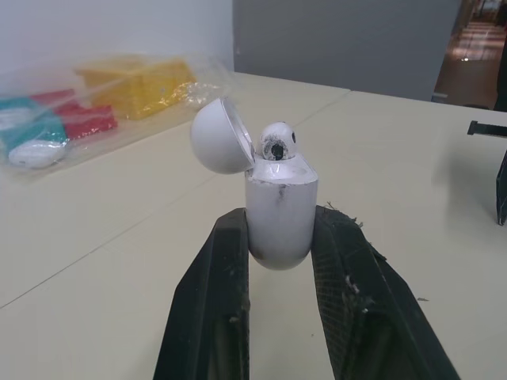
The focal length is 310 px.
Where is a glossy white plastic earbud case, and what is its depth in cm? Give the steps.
Location: (280, 180)
Endpoints: (219, 99), (307, 254)
Span in pixels = sqrt((307 - 219)^2 + (254 - 99)^2) = 178 px
Real span ≈ 4.7 cm
Distance = focal length * real span / span in pixels = 310 * 4.7 / 178 = 8.2 cm
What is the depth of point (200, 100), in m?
0.553
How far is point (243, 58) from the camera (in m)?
0.916
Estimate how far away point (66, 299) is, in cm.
20.4
